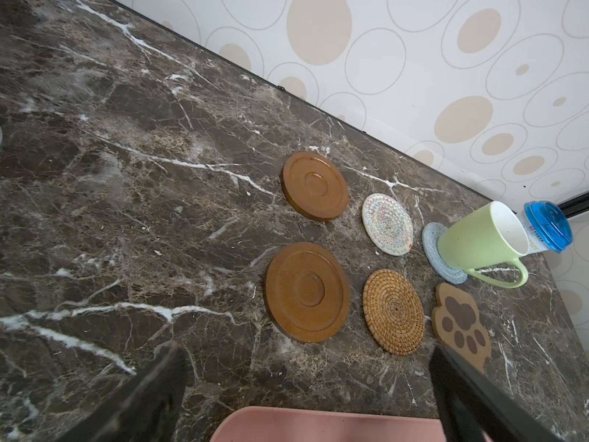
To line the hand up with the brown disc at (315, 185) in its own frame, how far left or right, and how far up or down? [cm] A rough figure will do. 1 cm to the right / 3 cm down.
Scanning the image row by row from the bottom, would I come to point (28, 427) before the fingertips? Yes.
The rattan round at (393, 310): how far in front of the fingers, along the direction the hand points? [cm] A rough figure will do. 19 cm.
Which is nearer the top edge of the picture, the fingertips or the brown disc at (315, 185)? The brown disc at (315, 185).
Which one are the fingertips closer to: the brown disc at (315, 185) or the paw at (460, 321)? The brown disc.
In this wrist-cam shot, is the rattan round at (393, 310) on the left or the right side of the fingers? Right.
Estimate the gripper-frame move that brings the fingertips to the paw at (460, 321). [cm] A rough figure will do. 24 cm to the right / 22 cm down / 22 cm forward.
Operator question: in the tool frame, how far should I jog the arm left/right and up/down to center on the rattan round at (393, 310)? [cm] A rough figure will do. 12 cm to the right / 17 cm down.
